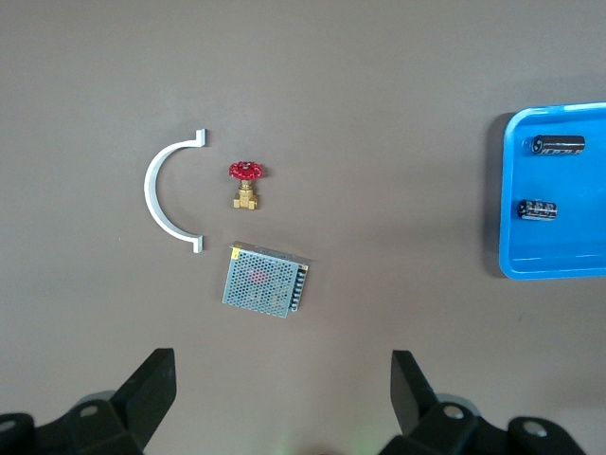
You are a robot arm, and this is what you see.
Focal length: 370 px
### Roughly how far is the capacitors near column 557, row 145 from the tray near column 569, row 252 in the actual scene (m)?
Roughly 0.183 m in a straight line.

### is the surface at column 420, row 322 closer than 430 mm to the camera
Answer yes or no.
no

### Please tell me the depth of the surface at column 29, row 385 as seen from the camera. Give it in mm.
The surface at column 29, row 385 sits about 704 mm away.

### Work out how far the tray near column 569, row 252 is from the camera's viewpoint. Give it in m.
About 0.598 m from the camera.

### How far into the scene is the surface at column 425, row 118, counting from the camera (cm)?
Maybe 56.4 cm.

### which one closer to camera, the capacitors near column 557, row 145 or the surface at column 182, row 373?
The nearer one is the capacitors near column 557, row 145.

